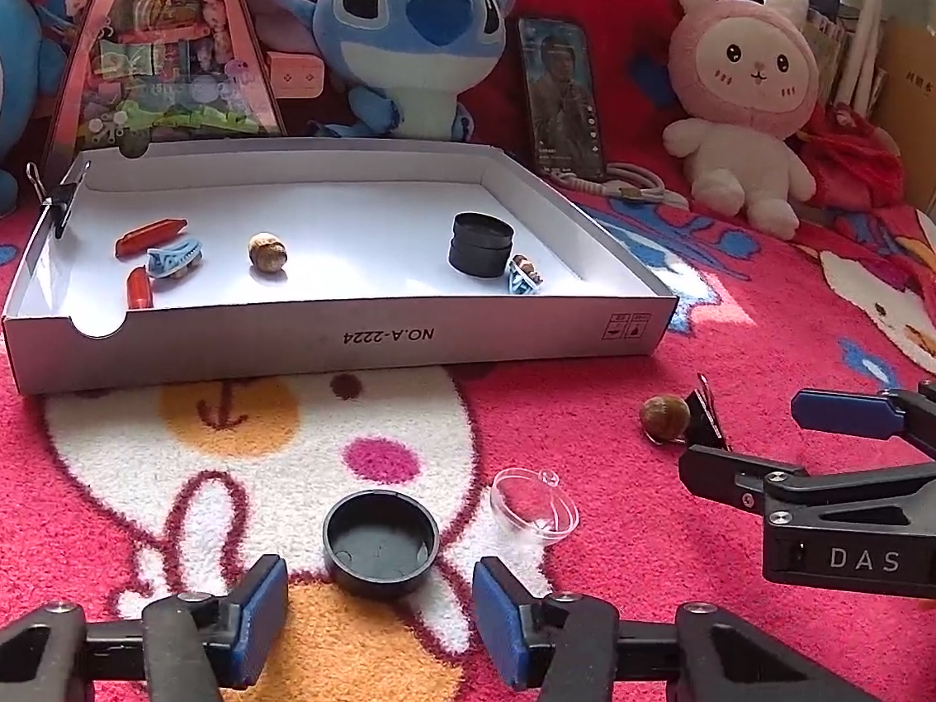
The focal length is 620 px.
Operator: If a depth cutoff kept only the closer of the blue toy and the black cap seen at (381,533), would the blue toy be cut out?
Robot: yes
Operator: To focus on the black cap seen at (381,533) instead of the blue toy, should a photographer set the lens nearer or farther?
Robot: nearer
Operator: If an object sitting exactly at the photo's centre swapped places with the blue toy, which way would the blue toy move, right or left?
Robot: right
Operator: Would shifting the black cap seen at (381,533) to the right, in the camera's view, reduce its clearance from the blue toy?
Robot: no
